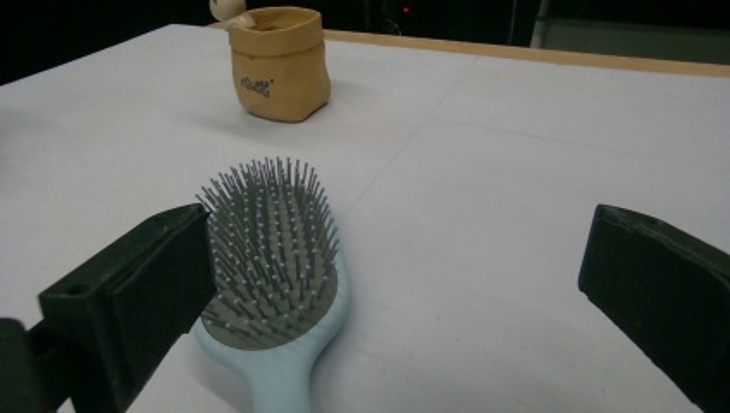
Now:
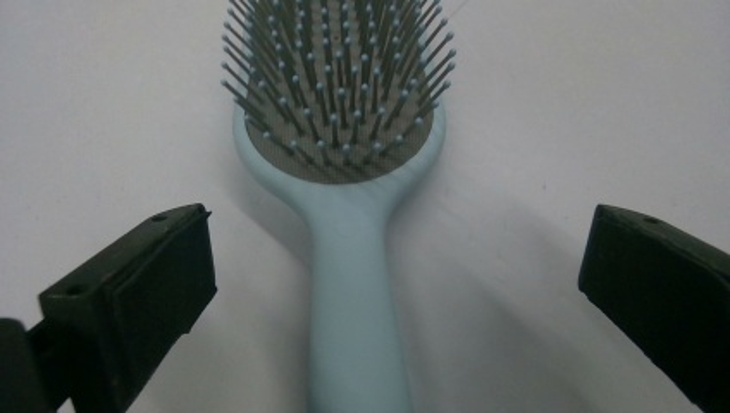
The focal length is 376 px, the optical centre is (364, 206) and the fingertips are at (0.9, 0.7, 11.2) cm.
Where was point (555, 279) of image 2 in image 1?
[454, 393]
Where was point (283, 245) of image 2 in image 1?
[232, 405]
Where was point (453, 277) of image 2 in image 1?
[373, 409]
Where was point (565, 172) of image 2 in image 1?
[453, 302]
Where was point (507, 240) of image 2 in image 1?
[413, 367]
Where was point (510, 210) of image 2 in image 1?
[413, 342]
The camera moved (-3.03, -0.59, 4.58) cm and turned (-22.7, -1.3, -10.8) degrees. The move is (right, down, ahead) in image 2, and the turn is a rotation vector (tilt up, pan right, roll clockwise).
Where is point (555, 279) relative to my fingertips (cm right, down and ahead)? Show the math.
Same point in image 1: (454, 393)
Lens distortion: small
With the camera's turn undone = (454, 393) rotated by (22.7, 1.3, 10.8) degrees = (433, 244)
Disparity in x = 433 − 555 = -122 px
Pixels from centre = 433 − 364 = 69 px
Depth = (focal length × move right − pixels from centre × move ahead) / disparity = (376 × (-3.03) − 69 × 4.58) / (-122) = (-1139.28 − 316.02) / (-122) = -1455.3 / (-122) = 11.9 cm
Right of the camera = (x − centre x) × depth / focal length = (555 − 364) × 11.9 / 376 = 6.0 cm
Down from the camera = (y − centre y) × depth / focal length = (279 − 206) × 11.9 / 376 = 2.3 cm
From the fingertips = (right, down, depth) − fingertips = (6.0, 2.3, 11.9) − (0.9, 0.7, 11.2) = (5.1, 1.6, 0.7) cm
Would closing now pinch that exact spot? no
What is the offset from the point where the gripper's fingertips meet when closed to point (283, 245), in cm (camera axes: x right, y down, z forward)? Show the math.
Same point in image 1: (232, 405)
Lens distortion: small
With the camera's turn undone = (232, 405) rotated by (22.7, 1.3, 10.8) degrees = (236, 217)
Disparity in x = 236 − 283 = -47 px
Pixels from centre = 236 − 364 = -128 px
Depth = (focal length × move right − pixels from centre × move ahead) / disparity = (376 × (-3.03) − (-128) × 4.58) / (-47) = (-1139.28 − (-586.24)) / (-47) = -553.04 / (-47) = 11.8 cm
Right of the camera = (x − centre x) × depth / focal length = (283 − 364) × 11.8 / 376 = -2.5 cm
Down from the camera = (y − centre y) × depth / focal length = (245 − 206) × 11.8 / 376 = 1.2 cm
From the fingertips = (right, down, depth) − fingertips = (-2.5, 1.2, 11.8) − (0.9, 0.7, 11.2) = (-3.4, 0.5, 0.6) cm
Would closing now pinch that exact spot? maybe
